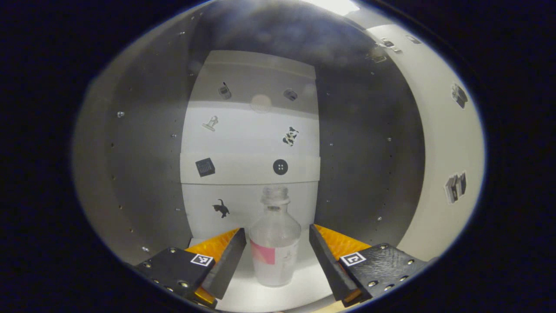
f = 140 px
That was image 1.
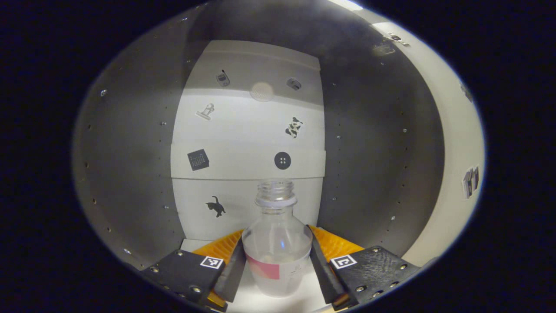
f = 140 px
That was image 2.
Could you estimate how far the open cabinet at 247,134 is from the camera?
82mm
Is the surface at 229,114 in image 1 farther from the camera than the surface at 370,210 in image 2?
Yes
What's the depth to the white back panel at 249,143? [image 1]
93mm
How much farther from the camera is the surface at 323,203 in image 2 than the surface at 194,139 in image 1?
22mm
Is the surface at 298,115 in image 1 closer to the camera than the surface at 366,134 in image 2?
No
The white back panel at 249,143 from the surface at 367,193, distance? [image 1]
84mm
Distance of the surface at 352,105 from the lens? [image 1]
76mm
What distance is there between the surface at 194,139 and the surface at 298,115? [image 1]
81mm
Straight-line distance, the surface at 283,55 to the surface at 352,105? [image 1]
85mm
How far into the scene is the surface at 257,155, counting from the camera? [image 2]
84mm
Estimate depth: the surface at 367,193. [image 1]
67mm
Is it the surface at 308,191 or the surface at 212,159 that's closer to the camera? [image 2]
The surface at 212,159
